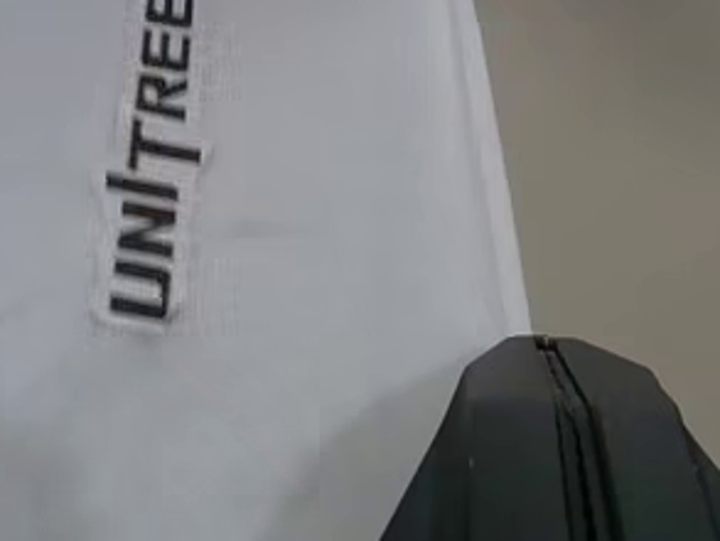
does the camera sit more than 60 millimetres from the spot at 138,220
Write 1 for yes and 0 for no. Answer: 1
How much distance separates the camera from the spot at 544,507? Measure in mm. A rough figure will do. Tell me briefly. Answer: Approximately 66 millimetres.
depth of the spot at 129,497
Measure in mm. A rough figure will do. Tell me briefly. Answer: 96 millimetres from the camera.
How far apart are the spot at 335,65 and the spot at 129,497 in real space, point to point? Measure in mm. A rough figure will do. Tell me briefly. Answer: About 63 millimetres, straight-line.
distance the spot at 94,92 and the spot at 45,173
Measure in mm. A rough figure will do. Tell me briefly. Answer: 13 millimetres or so.
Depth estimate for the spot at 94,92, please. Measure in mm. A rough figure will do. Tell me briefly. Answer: Approximately 125 millimetres.
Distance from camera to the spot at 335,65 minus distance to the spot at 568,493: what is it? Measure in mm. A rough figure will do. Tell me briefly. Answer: 63 millimetres more distance.
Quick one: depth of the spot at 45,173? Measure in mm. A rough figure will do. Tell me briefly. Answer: About 119 millimetres.
